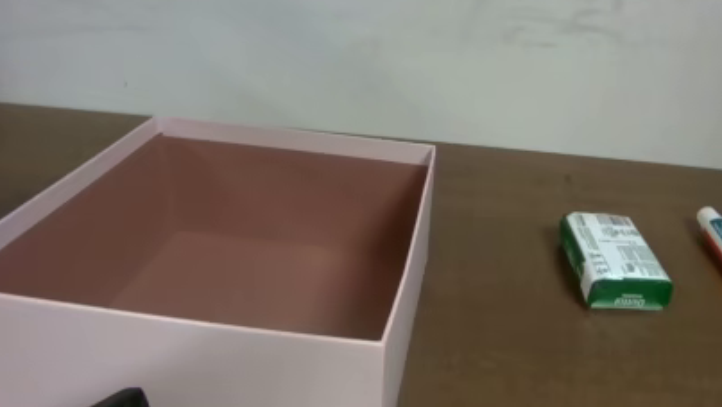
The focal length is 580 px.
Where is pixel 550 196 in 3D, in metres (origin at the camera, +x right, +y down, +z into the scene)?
(0.177, -0.007, 0.522)

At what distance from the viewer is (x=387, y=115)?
62.5 centimetres

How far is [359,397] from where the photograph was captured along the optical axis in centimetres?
23.0

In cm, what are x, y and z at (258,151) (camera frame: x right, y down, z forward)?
(-6.7, -3.5, 40.4)

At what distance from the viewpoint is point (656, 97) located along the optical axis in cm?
56.3

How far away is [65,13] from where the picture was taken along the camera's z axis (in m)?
0.629

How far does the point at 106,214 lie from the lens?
1.205 feet

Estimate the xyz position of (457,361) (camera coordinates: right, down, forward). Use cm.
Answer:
(5.8, 9.3, 33.8)

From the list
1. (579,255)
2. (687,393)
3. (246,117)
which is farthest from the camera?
(246,117)

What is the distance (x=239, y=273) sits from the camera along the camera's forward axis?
412 millimetres

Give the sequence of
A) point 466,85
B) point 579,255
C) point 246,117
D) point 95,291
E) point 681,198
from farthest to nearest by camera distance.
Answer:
point 246,117, point 466,85, point 681,198, point 579,255, point 95,291

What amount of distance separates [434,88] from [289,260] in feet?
0.886

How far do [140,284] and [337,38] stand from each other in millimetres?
314

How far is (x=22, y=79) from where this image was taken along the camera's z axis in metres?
0.676

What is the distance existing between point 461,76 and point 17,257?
0.424m

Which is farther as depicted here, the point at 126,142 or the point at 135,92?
the point at 135,92

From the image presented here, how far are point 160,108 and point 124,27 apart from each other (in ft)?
0.291

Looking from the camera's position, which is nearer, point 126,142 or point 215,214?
point 126,142

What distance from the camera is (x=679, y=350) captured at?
344 millimetres

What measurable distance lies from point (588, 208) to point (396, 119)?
0.227 metres

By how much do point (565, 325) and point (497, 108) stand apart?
0.296m

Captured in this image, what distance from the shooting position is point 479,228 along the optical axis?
18.55 inches

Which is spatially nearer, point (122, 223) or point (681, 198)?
point (122, 223)
